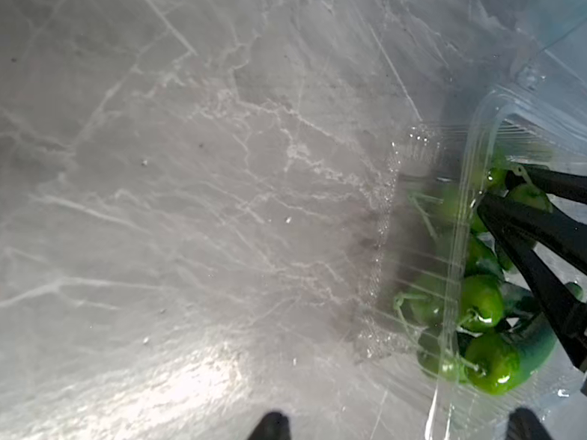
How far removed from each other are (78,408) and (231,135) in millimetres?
80

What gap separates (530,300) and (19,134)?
222 mm

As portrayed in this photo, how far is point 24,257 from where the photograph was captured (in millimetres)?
140

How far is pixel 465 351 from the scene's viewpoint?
23.5 centimetres

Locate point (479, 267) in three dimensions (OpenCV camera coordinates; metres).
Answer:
(0.093, 0.022, 0.240)

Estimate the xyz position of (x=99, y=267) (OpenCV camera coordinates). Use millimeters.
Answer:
(-49, 11, 151)

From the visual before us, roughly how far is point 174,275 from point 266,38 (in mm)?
76

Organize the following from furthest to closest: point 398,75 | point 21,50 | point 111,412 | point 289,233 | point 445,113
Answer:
1. point 445,113
2. point 398,75
3. point 289,233
4. point 111,412
5. point 21,50

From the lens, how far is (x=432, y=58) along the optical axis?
0.225 metres

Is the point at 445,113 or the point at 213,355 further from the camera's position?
the point at 445,113

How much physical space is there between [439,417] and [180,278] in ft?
0.604

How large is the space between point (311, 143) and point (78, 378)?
9.6 centimetres

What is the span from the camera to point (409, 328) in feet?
0.817

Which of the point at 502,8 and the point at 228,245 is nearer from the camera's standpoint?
the point at 228,245

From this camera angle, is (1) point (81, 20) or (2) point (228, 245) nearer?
(1) point (81, 20)

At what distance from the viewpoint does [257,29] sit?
0.542 ft

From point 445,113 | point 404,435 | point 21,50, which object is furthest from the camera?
point 404,435

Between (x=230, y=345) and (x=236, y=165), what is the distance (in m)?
0.057

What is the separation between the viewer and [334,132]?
0.638 feet

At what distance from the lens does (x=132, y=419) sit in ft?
0.544

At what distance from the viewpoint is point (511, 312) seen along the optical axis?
0.785 ft

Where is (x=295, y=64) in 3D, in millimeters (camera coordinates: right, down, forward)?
(1, -52, 177)

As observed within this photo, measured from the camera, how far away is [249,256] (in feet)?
0.593
